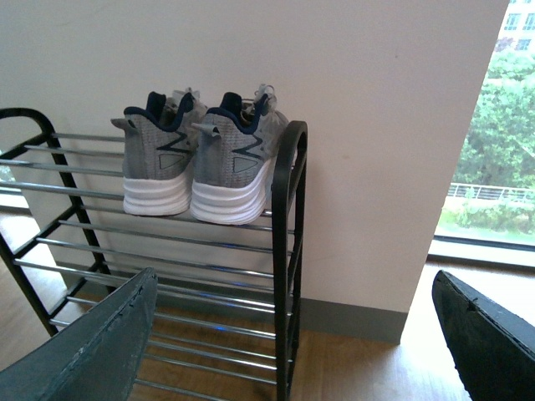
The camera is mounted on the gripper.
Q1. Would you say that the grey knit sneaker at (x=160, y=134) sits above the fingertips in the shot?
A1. yes

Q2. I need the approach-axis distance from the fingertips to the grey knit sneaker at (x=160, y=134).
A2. about 273 mm

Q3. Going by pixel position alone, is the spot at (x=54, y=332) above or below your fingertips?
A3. below

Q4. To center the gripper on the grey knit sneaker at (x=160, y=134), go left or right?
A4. left

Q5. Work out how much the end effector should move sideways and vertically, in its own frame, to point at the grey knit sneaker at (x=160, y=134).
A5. left by 124 mm, down by 44 mm

